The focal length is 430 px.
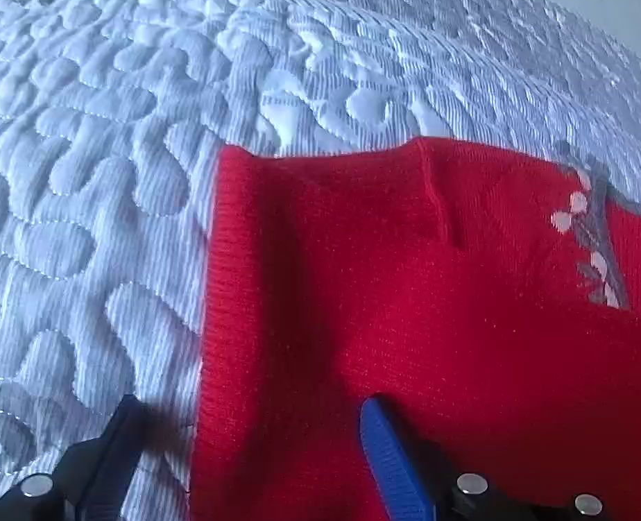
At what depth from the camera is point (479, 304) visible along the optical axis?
0.132 metres

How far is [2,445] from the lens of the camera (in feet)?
0.296

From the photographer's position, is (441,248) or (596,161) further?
(596,161)

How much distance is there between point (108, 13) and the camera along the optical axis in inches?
6.73

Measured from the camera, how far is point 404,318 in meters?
0.126

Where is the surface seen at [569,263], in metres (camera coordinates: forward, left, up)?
(0.162, -0.108, 0.000)

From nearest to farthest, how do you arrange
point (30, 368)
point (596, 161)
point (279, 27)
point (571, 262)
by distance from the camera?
point (30, 368)
point (571, 262)
point (279, 27)
point (596, 161)

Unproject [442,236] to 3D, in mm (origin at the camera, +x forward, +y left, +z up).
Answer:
(144, -43, 8)

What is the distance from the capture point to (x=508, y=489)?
4.44 inches

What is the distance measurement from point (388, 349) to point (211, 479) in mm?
62

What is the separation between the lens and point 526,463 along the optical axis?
4.61 inches

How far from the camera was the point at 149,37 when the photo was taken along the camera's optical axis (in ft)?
0.545

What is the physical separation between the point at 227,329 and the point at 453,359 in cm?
6.8

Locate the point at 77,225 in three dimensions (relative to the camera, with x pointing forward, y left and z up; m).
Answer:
(0.123, 0.079, 0.013)

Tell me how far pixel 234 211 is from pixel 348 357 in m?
0.055

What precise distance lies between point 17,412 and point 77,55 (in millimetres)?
153

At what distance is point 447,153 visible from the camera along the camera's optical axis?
0.537 feet

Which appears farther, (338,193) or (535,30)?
(535,30)

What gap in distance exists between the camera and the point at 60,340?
10.8 cm

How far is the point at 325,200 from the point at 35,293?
9.7 cm

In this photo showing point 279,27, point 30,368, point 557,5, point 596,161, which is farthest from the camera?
point 557,5

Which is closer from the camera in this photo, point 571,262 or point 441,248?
point 441,248

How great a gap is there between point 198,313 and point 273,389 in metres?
0.033
